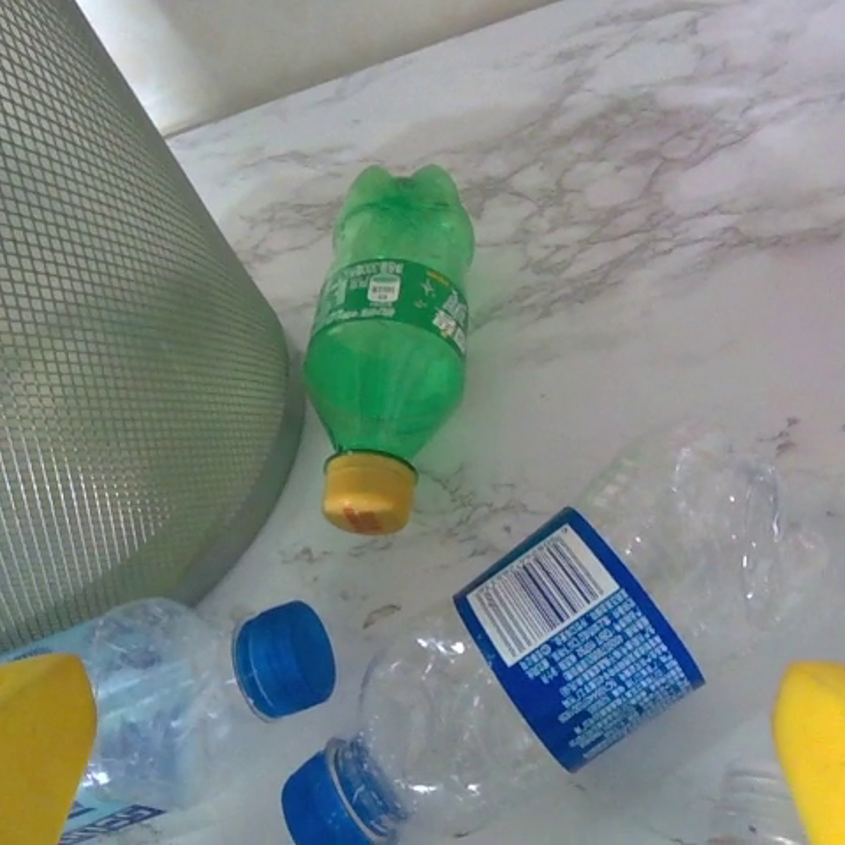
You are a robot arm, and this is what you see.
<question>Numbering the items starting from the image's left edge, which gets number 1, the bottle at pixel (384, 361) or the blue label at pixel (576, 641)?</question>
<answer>the bottle</answer>
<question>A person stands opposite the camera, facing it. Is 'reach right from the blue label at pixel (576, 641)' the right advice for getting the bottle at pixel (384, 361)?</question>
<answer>yes</answer>
